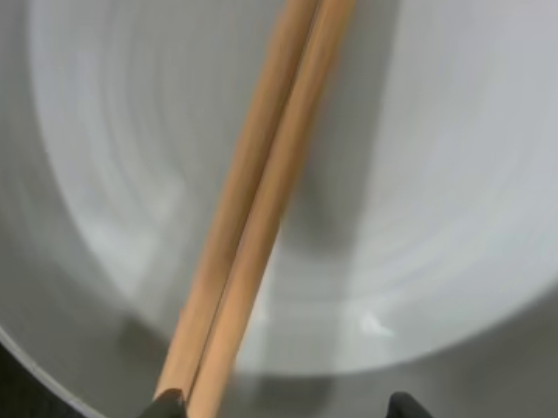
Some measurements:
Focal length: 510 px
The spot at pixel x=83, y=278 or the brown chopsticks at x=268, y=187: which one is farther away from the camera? The spot at pixel x=83, y=278.
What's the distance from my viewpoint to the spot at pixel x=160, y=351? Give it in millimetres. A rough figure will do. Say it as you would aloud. One hundred forty-one millimetres.
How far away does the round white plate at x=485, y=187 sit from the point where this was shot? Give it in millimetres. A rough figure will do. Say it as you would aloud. One hundred twenty-eight millimetres.
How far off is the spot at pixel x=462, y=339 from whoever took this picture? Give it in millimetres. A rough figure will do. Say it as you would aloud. One hundred thirty-one millimetres.
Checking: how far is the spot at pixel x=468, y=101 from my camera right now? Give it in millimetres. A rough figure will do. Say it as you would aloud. One hundred twenty-five millimetres.
